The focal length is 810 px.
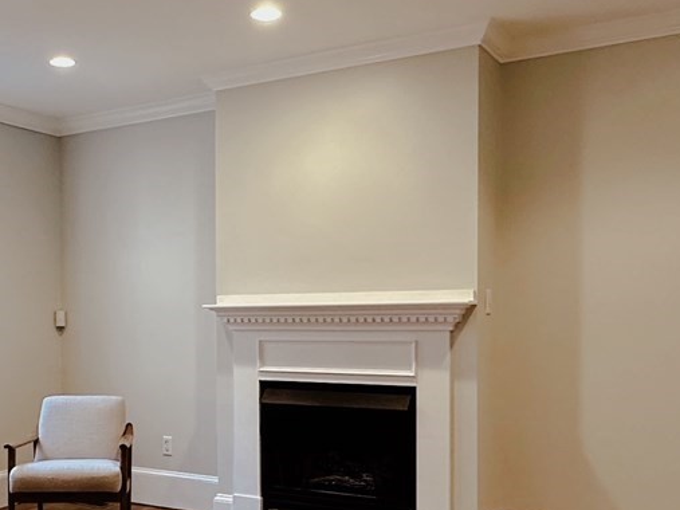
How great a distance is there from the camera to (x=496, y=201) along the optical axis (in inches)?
174

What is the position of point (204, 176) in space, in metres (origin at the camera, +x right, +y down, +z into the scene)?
(-0.87, -0.50, 5.18)

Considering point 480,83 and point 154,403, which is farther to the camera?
point 154,403

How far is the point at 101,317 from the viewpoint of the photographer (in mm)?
5487

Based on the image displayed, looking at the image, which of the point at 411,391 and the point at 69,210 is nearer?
the point at 411,391

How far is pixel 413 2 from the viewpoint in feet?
12.4

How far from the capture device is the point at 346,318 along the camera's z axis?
14.1 ft

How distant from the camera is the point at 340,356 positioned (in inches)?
171

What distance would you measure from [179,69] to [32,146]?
1.53m

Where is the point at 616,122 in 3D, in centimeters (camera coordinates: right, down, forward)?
(130, -62, 426)

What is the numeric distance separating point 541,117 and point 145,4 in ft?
6.76

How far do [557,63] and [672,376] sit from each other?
5.32 feet

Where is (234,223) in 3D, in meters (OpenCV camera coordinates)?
(-0.61, -0.18, 4.68)

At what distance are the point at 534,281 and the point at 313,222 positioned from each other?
3.83ft

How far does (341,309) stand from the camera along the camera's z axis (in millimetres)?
4242

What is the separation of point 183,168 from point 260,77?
949 mm

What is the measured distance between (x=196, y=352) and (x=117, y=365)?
2.17 feet

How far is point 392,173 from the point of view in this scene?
4305 mm

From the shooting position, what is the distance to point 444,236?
13.7ft

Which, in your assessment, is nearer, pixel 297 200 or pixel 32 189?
pixel 297 200

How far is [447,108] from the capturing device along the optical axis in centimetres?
419
